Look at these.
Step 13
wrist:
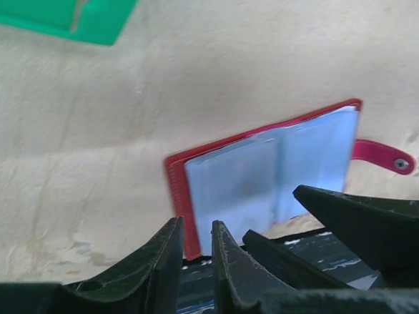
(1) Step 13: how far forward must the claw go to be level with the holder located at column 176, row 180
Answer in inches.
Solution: 2.1 inches.
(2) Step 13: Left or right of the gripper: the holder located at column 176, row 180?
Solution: Left.
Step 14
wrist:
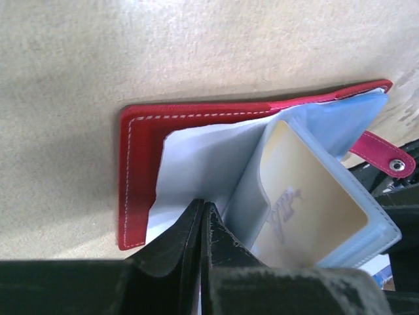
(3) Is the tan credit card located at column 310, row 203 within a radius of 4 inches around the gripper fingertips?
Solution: Yes.
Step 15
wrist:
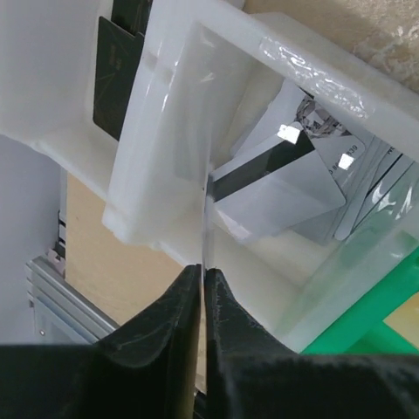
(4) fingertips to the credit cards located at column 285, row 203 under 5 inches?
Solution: Yes.
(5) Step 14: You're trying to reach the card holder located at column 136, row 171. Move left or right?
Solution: Left.
